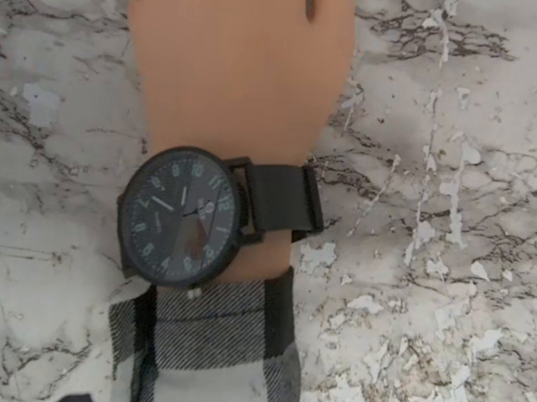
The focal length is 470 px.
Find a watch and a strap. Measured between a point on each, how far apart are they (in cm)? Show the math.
Watch: at (191, 213), depth ~ 14.1 cm
Strap: at (284, 187), depth ~ 15.4 cm
Difference in the image plane ~ 2.8 cm
Depth difference = 15.4 - 14.1 = 1.3 cm
Distance = sqrt(difference in the image plane**2 + depth difference**2) = sqrt(2.8**2 + 1.3**2) = 3.1 cm
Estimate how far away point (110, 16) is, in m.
0.196
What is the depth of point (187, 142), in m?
0.162
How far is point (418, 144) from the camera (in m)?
0.212
